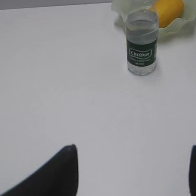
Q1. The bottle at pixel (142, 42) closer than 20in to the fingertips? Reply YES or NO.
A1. YES

